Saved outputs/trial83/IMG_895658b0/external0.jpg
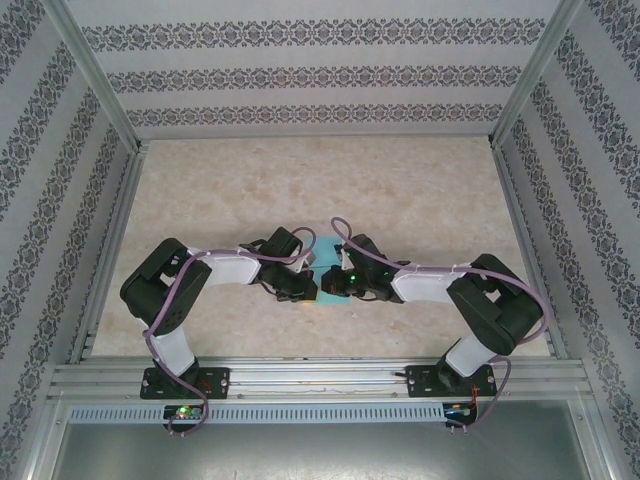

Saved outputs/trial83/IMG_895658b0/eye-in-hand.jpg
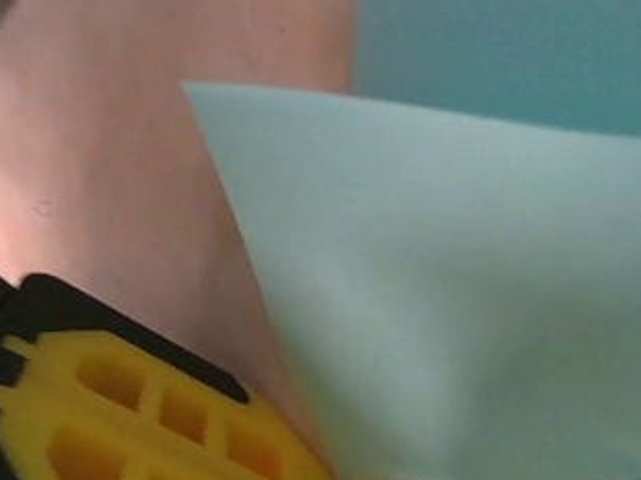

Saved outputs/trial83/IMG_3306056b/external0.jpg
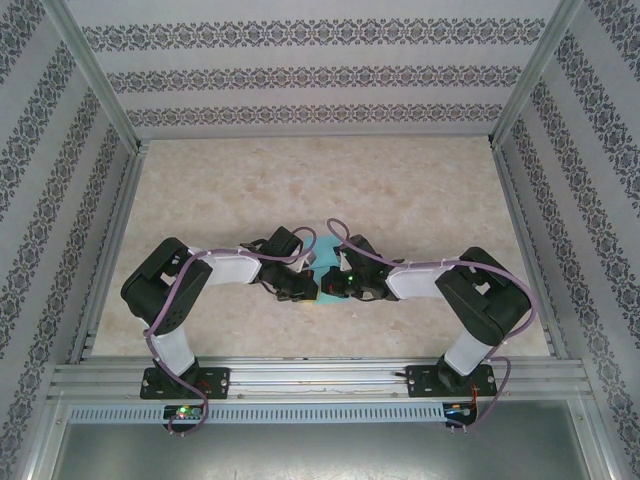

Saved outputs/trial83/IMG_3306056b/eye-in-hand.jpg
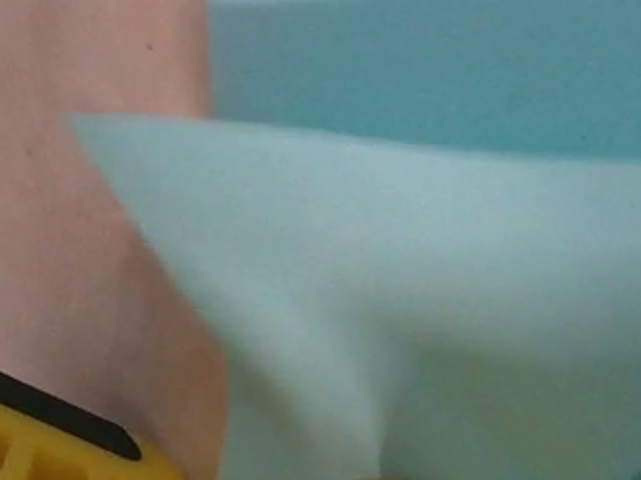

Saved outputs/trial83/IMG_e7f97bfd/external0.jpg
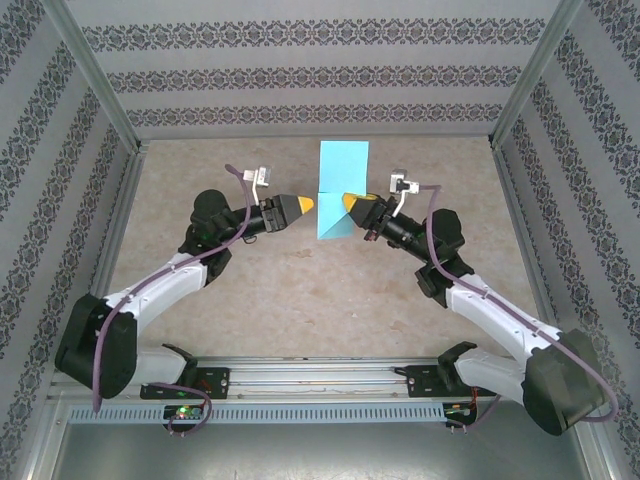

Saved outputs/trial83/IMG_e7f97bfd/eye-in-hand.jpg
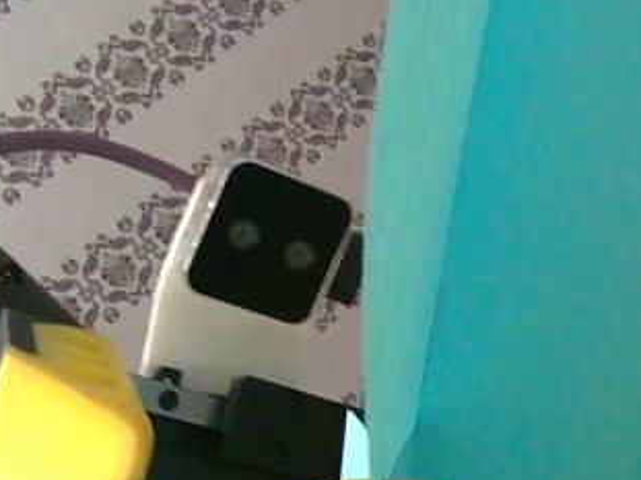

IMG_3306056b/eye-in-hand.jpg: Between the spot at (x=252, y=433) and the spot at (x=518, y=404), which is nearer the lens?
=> spot at (x=518, y=404)
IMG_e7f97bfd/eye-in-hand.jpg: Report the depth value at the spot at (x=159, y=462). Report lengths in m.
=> 0.223
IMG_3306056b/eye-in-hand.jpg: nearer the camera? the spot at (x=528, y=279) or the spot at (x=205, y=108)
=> spot at (x=528, y=279)
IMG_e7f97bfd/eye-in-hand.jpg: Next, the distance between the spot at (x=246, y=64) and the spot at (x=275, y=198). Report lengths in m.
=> 0.561
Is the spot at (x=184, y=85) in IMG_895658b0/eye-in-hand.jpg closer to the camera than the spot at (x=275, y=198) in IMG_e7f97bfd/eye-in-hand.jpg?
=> Yep.
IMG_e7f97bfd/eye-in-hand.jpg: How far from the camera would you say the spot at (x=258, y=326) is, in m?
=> 0.243
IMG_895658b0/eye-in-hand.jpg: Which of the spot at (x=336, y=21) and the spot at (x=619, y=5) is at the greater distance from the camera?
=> spot at (x=336, y=21)
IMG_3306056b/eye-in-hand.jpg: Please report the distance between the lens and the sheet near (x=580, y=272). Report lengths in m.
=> 0.074
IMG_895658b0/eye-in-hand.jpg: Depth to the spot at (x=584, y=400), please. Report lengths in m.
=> 0.095
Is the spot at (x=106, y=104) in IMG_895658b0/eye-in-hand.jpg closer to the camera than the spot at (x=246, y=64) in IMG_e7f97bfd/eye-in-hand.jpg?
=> Yep.
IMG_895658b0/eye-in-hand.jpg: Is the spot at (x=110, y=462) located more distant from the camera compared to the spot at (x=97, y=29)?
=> Nope.
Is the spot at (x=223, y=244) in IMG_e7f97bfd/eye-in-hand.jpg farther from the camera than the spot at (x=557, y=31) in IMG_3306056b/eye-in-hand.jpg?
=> Yep.
